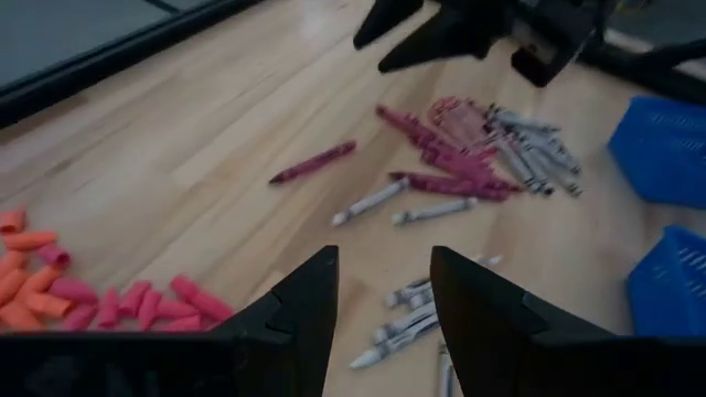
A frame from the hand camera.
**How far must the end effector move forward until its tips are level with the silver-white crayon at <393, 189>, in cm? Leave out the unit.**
19.9

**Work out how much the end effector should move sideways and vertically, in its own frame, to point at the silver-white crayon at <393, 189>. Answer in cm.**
right: 2.2 and down: 4.0

